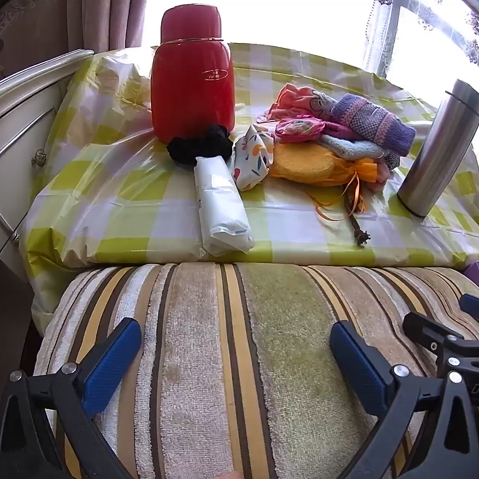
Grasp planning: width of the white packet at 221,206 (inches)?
The white packet at 221,206: about 1.5 inches.
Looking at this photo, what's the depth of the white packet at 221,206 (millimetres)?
Somewhere near 184 millimetres.
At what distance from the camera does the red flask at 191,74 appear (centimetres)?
Estimated at 22.7 centimetres.
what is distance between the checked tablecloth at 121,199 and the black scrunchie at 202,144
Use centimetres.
Roughly 11.9 centimetres in a straight line.
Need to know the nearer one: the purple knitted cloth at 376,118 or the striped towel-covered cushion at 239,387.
The striped towel-covered cushion, it seems.
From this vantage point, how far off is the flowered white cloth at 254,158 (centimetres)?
Depth: 22.5 centimetres.
